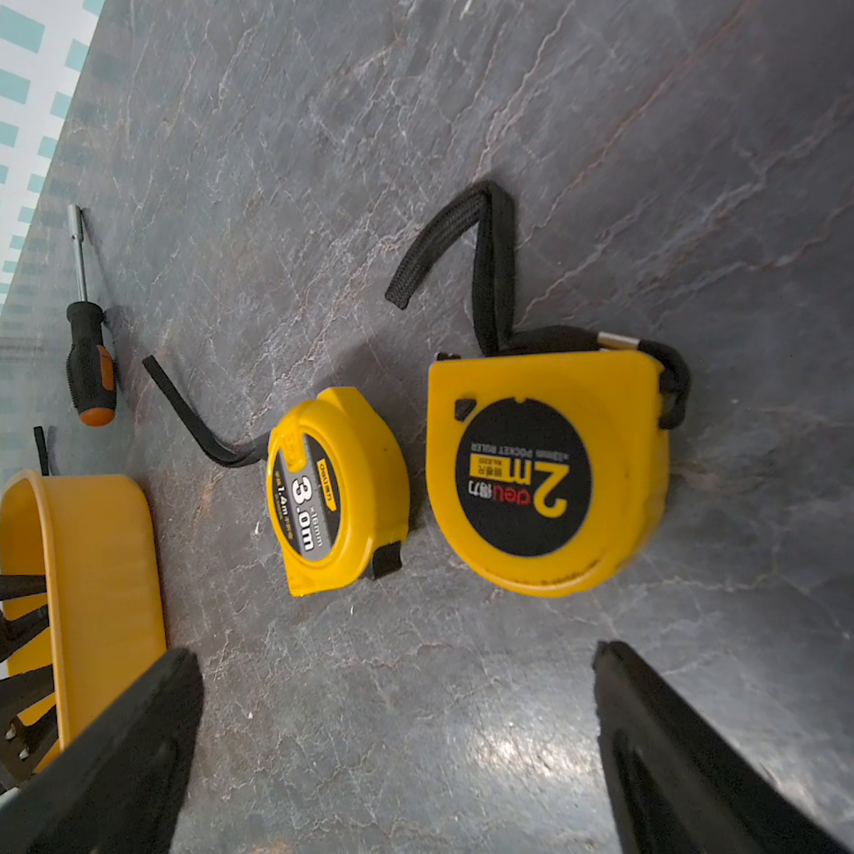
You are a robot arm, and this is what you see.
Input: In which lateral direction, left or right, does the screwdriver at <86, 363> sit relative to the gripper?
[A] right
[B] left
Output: B
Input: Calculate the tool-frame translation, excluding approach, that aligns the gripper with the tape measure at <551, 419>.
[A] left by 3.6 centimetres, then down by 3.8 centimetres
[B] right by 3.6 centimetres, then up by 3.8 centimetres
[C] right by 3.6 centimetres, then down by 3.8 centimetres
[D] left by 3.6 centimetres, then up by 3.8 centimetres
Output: B
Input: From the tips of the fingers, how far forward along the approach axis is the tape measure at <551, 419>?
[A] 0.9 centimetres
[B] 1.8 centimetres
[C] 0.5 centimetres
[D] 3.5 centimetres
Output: D
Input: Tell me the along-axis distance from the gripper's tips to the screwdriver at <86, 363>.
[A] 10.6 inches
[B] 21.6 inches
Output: A
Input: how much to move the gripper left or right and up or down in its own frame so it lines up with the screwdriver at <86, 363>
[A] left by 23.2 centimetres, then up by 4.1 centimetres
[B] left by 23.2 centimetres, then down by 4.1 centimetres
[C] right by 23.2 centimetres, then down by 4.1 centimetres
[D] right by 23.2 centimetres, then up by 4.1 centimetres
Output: B
